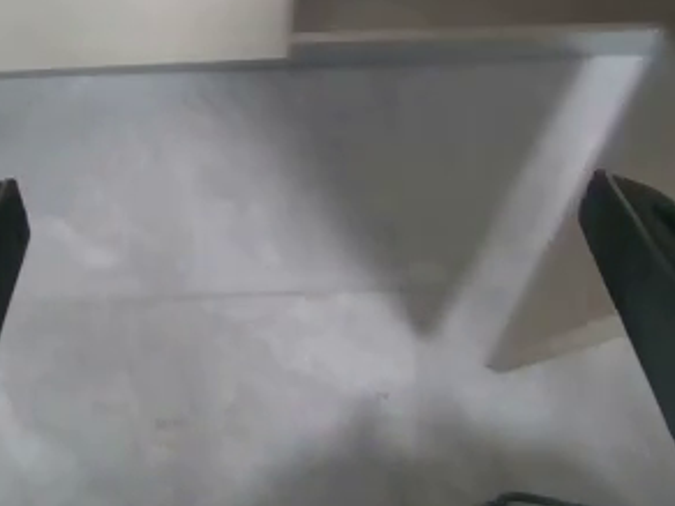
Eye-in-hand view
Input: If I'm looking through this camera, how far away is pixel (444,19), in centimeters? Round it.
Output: I'd say 79 centimeters.
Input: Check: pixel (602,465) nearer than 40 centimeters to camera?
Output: No.
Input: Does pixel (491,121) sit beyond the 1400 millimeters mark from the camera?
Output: No.
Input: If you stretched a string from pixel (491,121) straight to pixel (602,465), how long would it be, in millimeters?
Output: Approximately 401 millimeters.
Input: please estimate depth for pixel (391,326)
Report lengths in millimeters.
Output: 840 millimeters or so.
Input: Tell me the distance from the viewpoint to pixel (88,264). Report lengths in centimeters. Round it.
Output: I'd say 82 centimeters.
